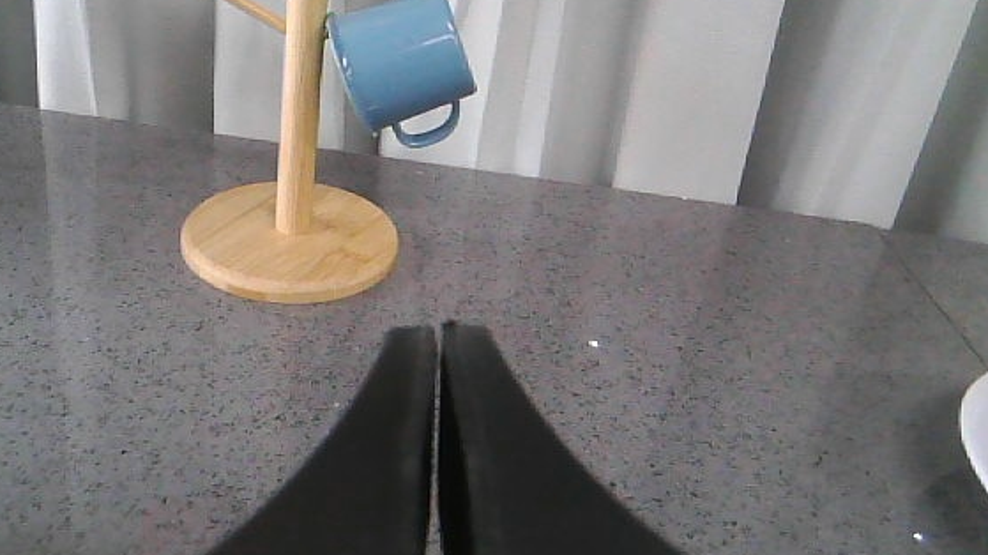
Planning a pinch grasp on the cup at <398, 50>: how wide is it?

The width of the cup at <398, 50> is 7 cm.

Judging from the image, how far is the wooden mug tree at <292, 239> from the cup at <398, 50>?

The 3D distance between the wooden mug tree at <292, 239> and the cup at <398, 50> comes to 14 cm.

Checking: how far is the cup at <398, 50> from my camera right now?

The z-distance from the camera to the cup at <398, 50> is 47 cm.

